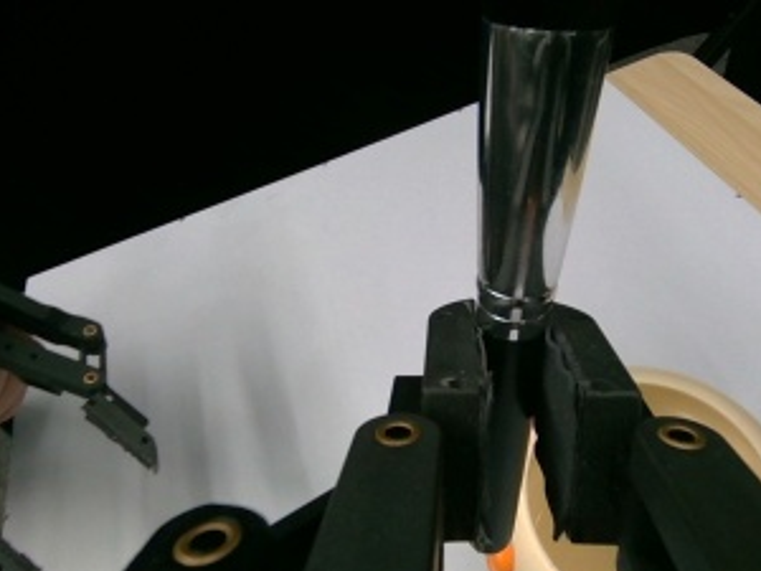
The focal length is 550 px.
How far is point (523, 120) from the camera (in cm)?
6.7
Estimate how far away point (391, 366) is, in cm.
34.0
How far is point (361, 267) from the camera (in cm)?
39.1
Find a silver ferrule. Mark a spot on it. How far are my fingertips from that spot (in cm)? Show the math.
Where the fingertips would meet: pixel (494, 336), depth ≈ 11.2 cm
Silver ferrule: pixel (546, 64), depth ≈ 6.3 cm
Ahead = object depth - fingertip depth = 6.3 - 11.2 = -4.9 cm
Right of the fingertips ≈ 0.2 cm
Down from the fingertips ≈ -3.4 cm
Total distance = √(ahead² + right² + down²) = √((-4.9)² + 0.2² + (-3.4)²) = 6.0 cm
